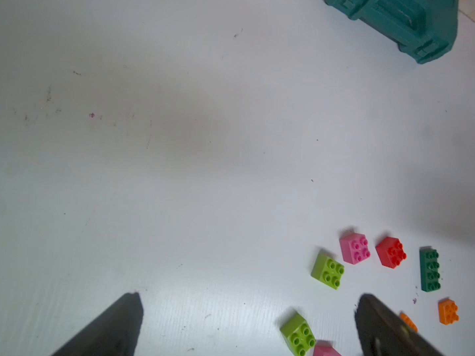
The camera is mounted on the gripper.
need width of the pink brick at <354, 244>
Tell me briefly.
Around 0.036 m, I'd say.
For the log: distance between the pink brick at <354, 244> and the small orange brick at <449, 309>? Tell me briefly.
Straight line: 0.255 m.
How far back from the lens is the small orange brick at <449, 309>? Tell me briefly.
The depth is 0.383 m.
At what distance from the camera does the pink brick at <354, 244> appear? Tell me briefly.
I'd estimate 0.303 m.
